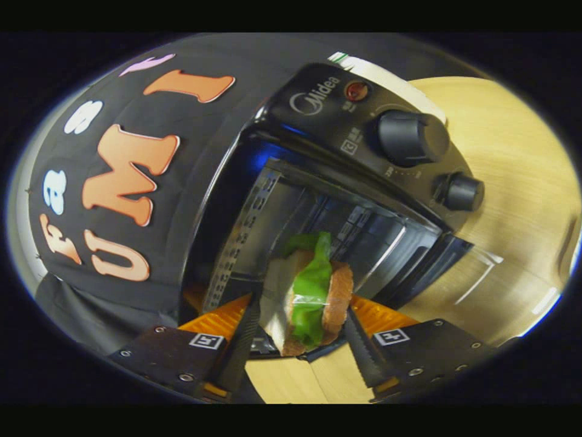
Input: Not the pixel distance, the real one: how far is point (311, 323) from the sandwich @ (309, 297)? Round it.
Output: Just about 2 cm.
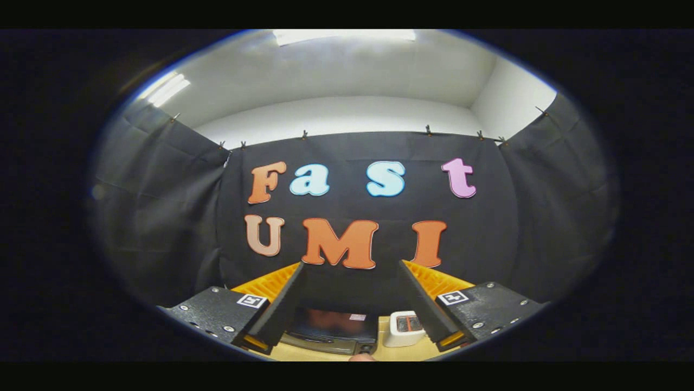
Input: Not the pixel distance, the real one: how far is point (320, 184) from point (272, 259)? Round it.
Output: Just about 64 cm.
